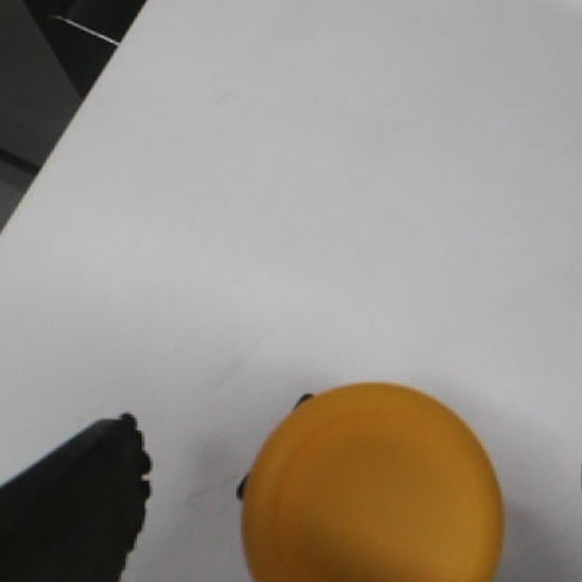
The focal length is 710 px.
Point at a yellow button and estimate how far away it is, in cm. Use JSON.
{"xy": [374, 501], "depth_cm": 10.5}
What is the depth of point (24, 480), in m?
0.09
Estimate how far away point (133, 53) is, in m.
0.20
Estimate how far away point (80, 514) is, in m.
0.09
